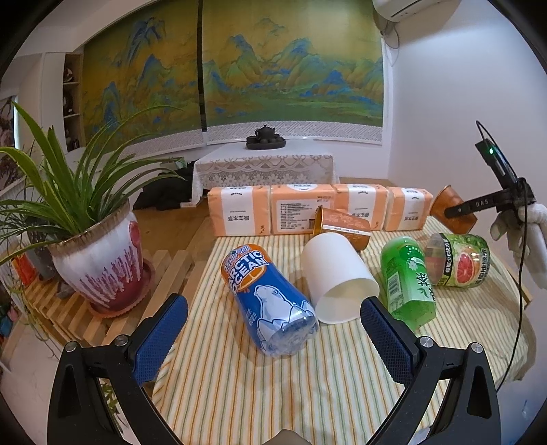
Input: Is the breadth of the white cup smaller than 0.08 m? Return a boolean.
Output: true
Input: camera to the white cup distance pls
(Unit: m) Just the number.
Output: 0.190
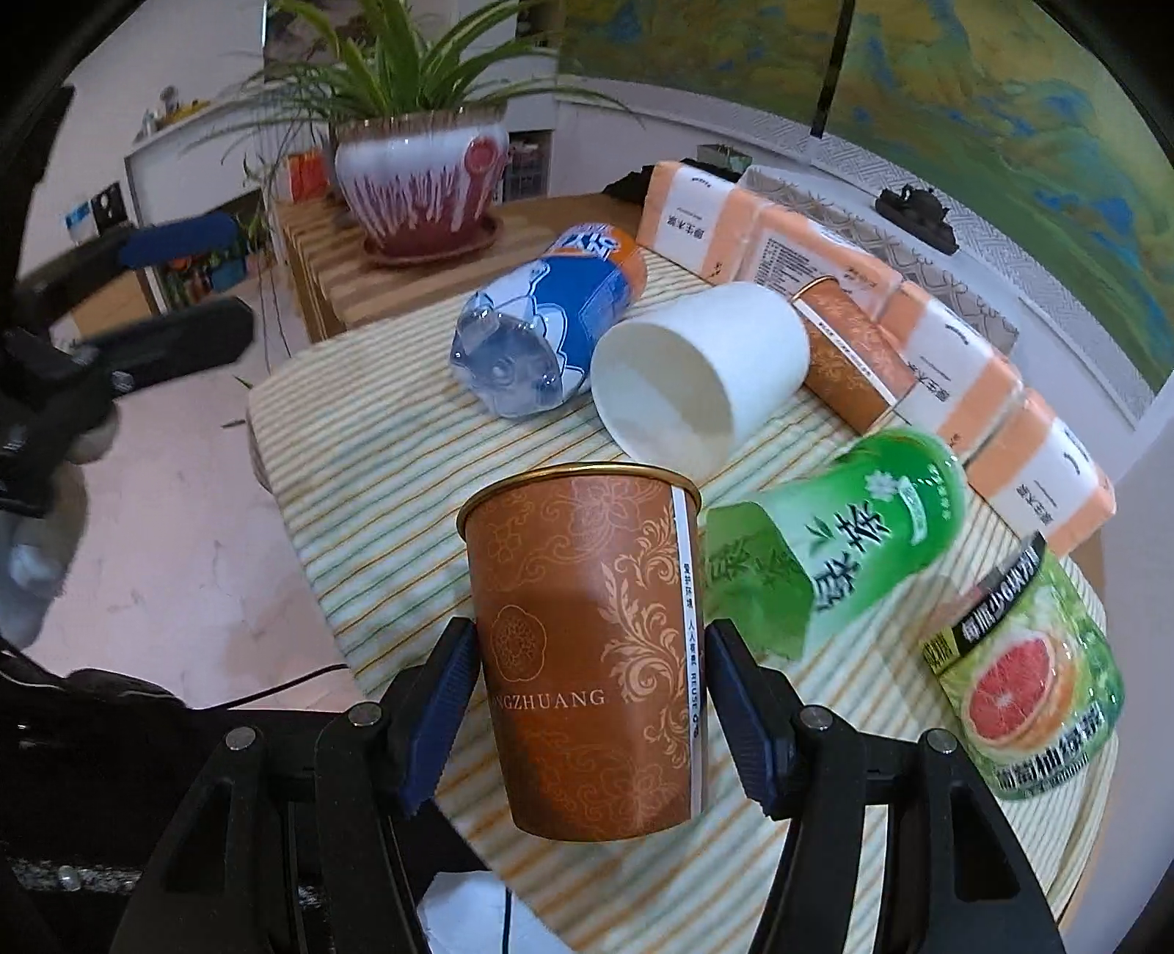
Input: Is the breadth of the brown paper cup smaller than 0.02 m? Return a boolean.
Output: false
Input: camera to the brown paper cup distance pls
(Unit: m) Just the number.
Output: 0.093
